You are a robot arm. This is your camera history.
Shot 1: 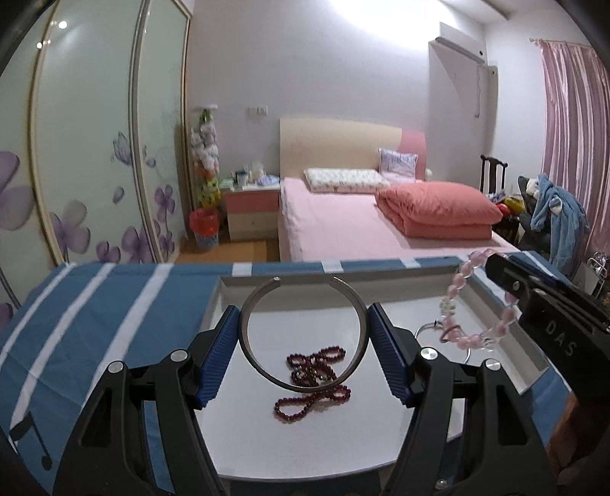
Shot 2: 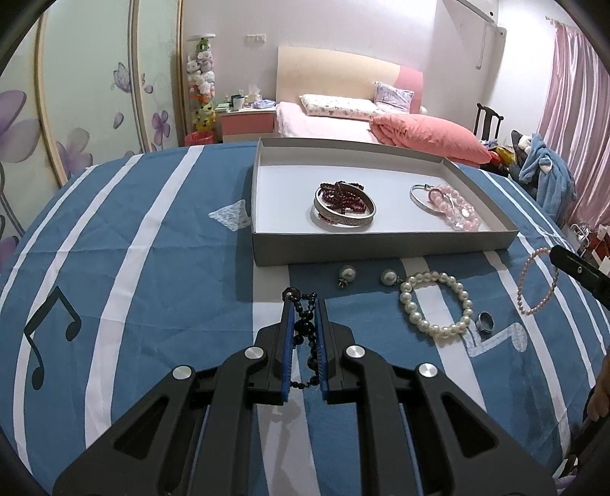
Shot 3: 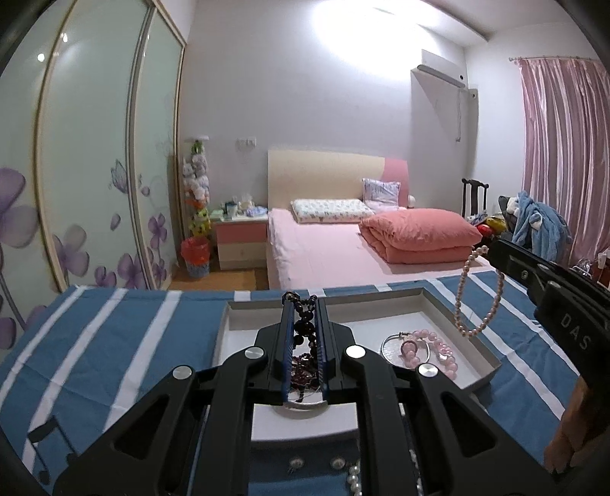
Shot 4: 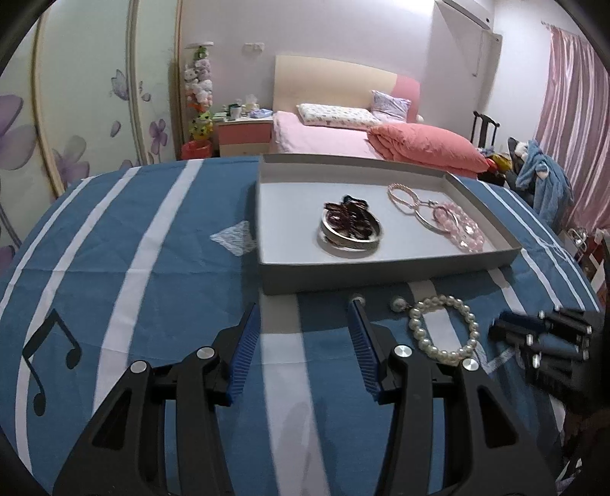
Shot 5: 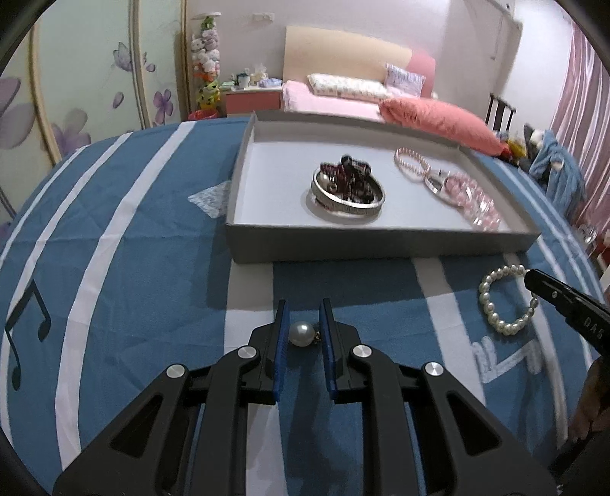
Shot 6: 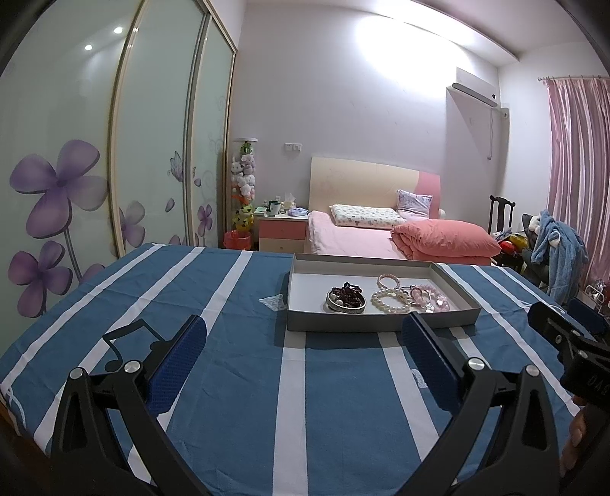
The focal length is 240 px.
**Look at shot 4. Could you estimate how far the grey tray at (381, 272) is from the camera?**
About 0.6 feet from the camera.

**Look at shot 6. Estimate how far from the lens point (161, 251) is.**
Estimated at 1.7 feet.

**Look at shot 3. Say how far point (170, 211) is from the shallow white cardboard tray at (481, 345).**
I get 7.1 feet.

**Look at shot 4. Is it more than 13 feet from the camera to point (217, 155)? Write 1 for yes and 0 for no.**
0

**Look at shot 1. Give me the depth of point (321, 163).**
It's about 6.6 feet away.

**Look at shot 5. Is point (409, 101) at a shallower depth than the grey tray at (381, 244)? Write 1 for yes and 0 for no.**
0

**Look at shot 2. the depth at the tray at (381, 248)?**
0.6 feet or so.

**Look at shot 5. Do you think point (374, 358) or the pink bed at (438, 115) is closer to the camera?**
Looks like point (374, 358).

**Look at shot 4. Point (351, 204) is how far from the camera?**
It's roughly 0.8 feet from the lens.

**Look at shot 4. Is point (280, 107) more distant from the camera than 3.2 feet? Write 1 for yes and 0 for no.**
1

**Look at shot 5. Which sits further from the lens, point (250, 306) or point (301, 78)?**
Point (301, 78) sits farther back.

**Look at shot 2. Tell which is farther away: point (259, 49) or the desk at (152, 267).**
Probably point (259, 49).

